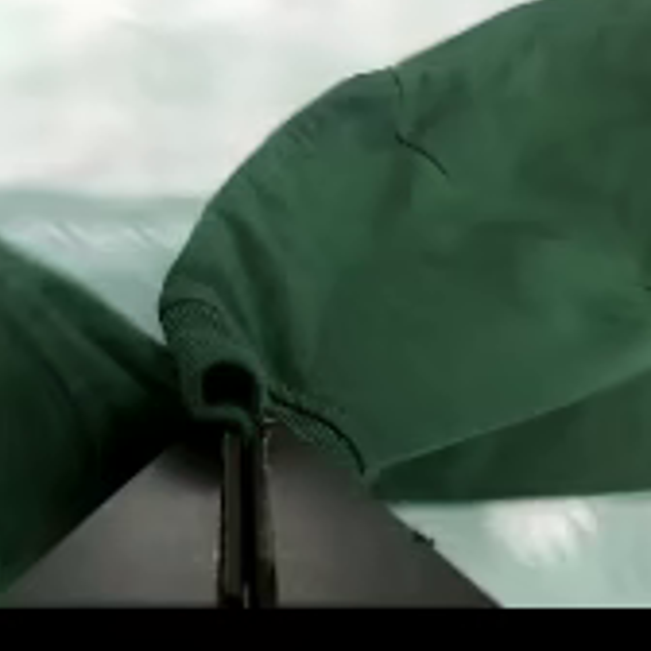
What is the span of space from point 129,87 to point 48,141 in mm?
47

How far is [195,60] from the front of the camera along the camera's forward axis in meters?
0.42

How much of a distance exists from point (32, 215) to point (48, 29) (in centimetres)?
8.1

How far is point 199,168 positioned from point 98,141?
0.05 meters

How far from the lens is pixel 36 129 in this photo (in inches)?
14.74

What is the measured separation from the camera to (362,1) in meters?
0.48

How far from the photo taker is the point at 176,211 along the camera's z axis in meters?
0.41

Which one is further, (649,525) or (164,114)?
(649,525)

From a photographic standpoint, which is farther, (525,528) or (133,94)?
(525,528)

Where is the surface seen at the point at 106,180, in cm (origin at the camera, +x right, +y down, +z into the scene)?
(-9.3, -6.2, 39.1)

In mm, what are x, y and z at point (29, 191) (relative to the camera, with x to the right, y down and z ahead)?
(-120, -54, 370)

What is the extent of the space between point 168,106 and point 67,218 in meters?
0.07

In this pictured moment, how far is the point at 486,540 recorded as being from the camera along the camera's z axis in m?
0.50

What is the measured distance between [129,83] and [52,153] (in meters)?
0.05

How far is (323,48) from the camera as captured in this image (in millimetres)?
465

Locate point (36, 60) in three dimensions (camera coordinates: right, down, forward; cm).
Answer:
(-12.0, -11.1, 37.7)

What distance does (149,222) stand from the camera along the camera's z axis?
40.1 centimetres

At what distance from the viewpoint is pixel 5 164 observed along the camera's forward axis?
366 millimetres

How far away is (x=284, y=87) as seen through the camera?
0.45 metres

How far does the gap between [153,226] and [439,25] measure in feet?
0.71
